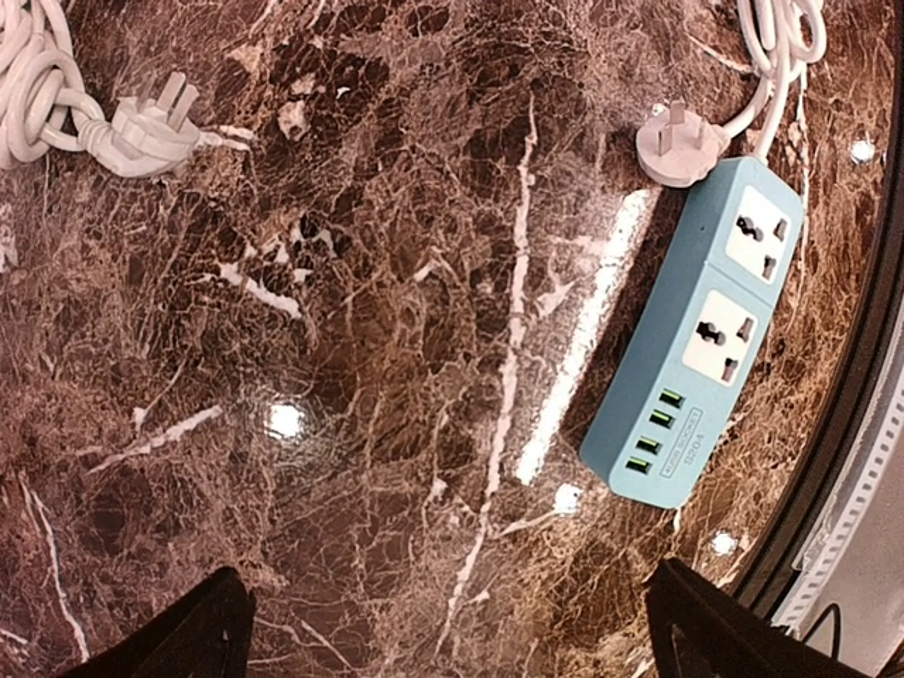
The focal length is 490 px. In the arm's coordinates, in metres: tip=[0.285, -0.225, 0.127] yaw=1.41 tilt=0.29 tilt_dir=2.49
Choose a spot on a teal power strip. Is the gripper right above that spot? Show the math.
Teal power strip: at (657, 427)
Going straight down, the gripper lands at: (412, 426)
Gap right in the image ≈ 0.098 m
Gap up in the image ≈ 0.001 m
Image right, in the arm's axes = (cos(yaw), sin(yaw)) = (cos(1.41), sin(1.41)) = (0.160, 0.987)
Image up, in the arm's axes = (-sin(yaw), cos(yaw)) = (-0.987, 0.160)
Move = gap right * image right + gap up * image up = 0.098 * (0.160, 0.987) + 0.001 * (-0.987, 0.160) = (0.015, 0.097) m
New position = tip + move = (0.285, -0.225) + (0.015, 0.097) = (0.300, -0.128) m
Distance to move = sqrt(0.015^2 + 0.097^2) = 0.098 m
Lined up (within 0.02 m)? 0.098 >= 0.02, so no
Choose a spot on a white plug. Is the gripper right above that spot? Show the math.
White plug: at (680, 147)
Going straight down, the gripper lands at: (412, 426)
Gap right in the image ≈ 0.108 m
Gap up in the image ≈ 0.115 m
Image right, in the arm's axes = (cos(yaw), sin(yaw)) = (cos(1.41), sin(1.41)) = (0.160, 0.987)
Image up, in the arm's axes = (-sin(yaw), cos(yaw)) = (-0.987, 0.160)
Move = gap right * image right + gap up * image up = 0.108 * (0.160, 0.987) + 0.115 * (-0.987, 0.160) = (-0.096, 0.125) m
New position = tip + move = (0.285, -0.225) + (-0.096, 0.125) = (0.189, -0.100) m
Distance to move = sqrt((-0.096)^2 + 0.125^2) = 0.158 m
Lined up (within 0.02 m)? 0.158 >= 0.02, so no
